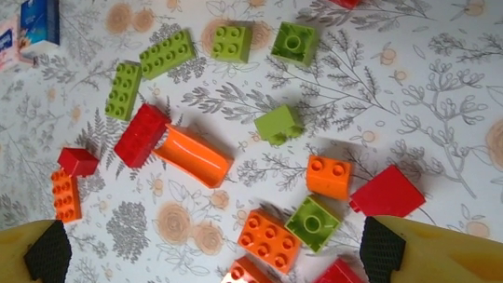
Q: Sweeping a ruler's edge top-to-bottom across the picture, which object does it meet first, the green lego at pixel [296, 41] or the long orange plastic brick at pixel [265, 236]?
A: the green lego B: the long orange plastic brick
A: A
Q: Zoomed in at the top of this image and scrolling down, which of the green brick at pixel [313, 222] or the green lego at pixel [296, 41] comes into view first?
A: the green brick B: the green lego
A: B
